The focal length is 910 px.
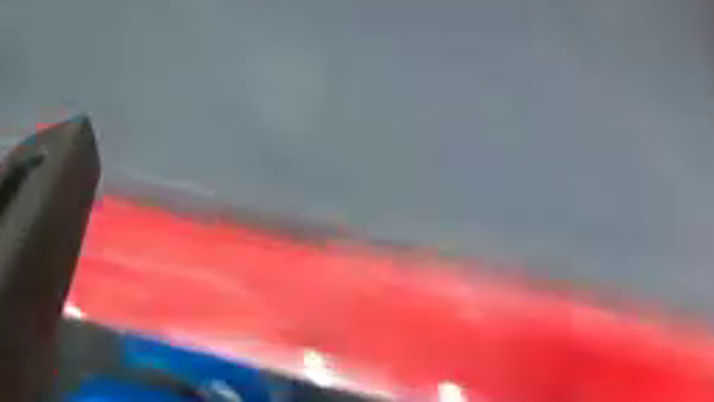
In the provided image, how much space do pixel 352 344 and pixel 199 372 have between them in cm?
34.6

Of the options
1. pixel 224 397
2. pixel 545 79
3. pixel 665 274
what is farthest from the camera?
pixel 224 397

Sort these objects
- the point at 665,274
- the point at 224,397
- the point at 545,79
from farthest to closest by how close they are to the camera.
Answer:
the point at 224,397, the point at 545,79, the point at 665,274

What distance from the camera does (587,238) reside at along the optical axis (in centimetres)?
25.3

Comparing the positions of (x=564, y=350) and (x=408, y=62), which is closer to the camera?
(x=564, y=350)

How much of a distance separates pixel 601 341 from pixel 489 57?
0.354 feet

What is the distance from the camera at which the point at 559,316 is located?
0.795 feet

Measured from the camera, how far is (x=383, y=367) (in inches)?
10.50

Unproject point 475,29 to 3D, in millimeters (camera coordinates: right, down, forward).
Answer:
(41, -59, 313)

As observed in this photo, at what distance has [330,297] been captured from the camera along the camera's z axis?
0.263 meters

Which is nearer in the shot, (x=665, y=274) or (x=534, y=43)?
(x=665, y=274)

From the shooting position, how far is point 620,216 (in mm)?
257

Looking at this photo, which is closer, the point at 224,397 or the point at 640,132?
the point at 640,132

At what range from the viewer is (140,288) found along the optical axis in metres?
0.286

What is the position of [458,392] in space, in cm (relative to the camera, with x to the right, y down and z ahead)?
(2.9, 5.5, 26.2)

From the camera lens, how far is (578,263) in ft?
0.811

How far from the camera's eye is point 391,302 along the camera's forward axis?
257 millimetres

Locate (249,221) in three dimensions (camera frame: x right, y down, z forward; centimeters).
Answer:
(-3.2, 0.6, 27.0)

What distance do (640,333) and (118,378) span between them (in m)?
0.450

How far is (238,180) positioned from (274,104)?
0.108ft

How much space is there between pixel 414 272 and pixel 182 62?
0.379ft

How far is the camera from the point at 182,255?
10.85 inches

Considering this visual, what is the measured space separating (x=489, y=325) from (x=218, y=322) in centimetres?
8.5
